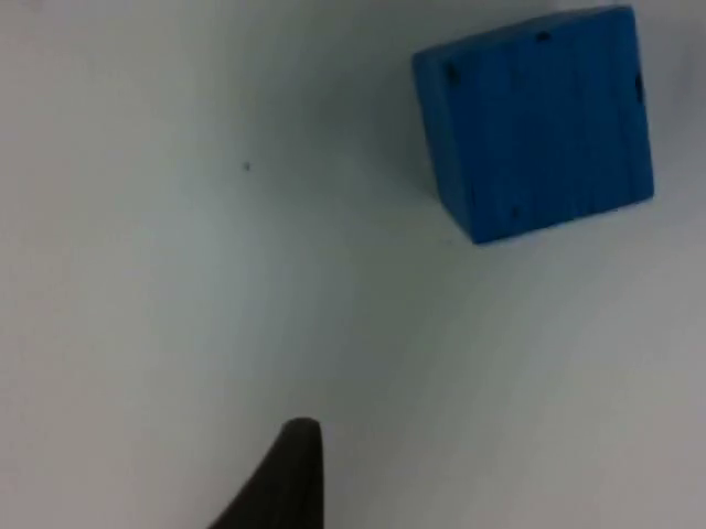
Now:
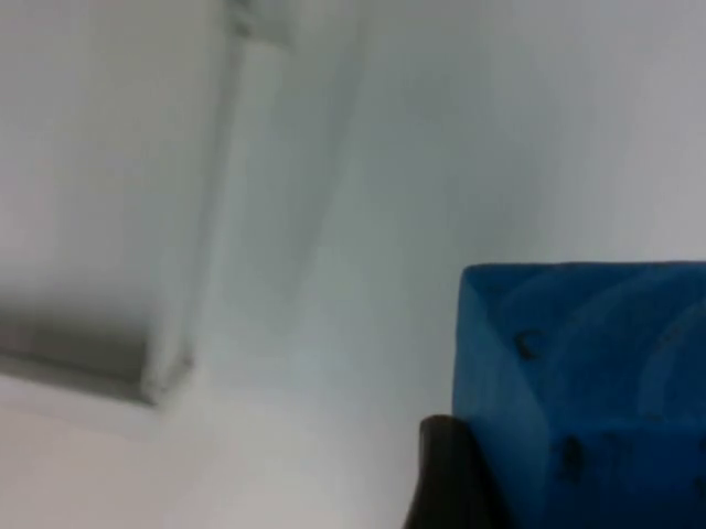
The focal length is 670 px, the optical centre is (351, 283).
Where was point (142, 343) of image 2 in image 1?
out of view
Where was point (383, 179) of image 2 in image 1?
out of view
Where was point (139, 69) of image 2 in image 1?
out of view
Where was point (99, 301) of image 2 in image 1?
out of view
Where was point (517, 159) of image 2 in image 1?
out of view
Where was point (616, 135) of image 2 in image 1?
out of view
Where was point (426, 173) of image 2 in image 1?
out of view
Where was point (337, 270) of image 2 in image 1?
out of view
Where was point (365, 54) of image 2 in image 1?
out of view
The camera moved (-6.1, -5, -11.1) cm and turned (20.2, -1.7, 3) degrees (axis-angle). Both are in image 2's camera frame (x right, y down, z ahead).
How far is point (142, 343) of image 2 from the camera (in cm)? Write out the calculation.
Match in image 1: out of view, so can't triangulate
Estimated depth ≈ 32.3 cm
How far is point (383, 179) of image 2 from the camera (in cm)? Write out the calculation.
Match in image 1: out of view, so can't triangulate
Estimated depth ≈ 32.8 cm
